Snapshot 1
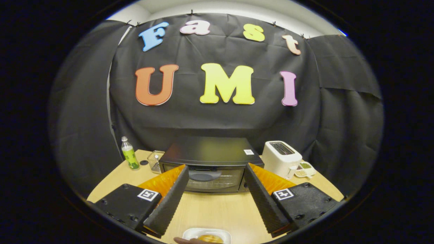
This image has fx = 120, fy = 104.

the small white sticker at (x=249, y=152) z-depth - 379mm
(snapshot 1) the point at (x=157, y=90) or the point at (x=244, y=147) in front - the point at (x=244, y=147)
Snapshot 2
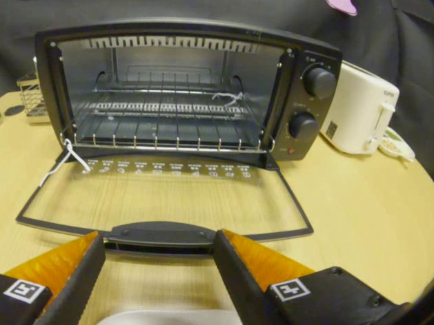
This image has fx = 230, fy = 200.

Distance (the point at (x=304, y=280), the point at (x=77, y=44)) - 265mm
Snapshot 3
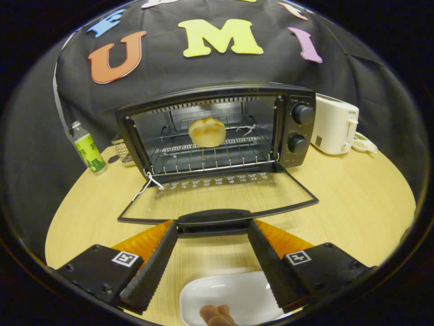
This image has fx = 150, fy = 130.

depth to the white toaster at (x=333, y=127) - 265mm
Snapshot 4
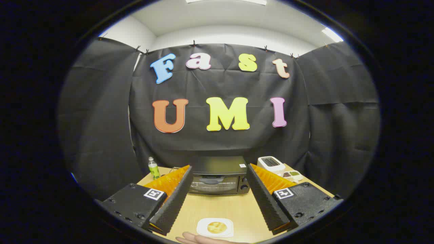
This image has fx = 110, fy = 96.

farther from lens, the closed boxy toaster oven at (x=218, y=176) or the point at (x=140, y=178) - the point at (x=140, y=178)
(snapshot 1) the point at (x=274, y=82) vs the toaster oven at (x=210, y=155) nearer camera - the toaster oven at (x=210, y=155)
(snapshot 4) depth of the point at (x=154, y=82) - 847mm
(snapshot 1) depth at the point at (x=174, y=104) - 667mm
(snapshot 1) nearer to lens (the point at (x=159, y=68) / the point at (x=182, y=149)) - the point at (x=182, y=149)
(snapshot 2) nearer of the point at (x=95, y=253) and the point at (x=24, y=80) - the point at (x=95, y=253)
